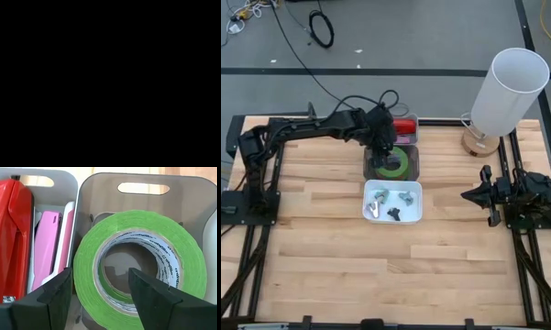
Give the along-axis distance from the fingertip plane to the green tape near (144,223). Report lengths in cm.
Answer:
4.4
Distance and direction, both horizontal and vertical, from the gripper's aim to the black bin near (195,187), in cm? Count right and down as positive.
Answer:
[10.1, -6.5]
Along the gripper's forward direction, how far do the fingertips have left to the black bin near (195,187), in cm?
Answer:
6.7
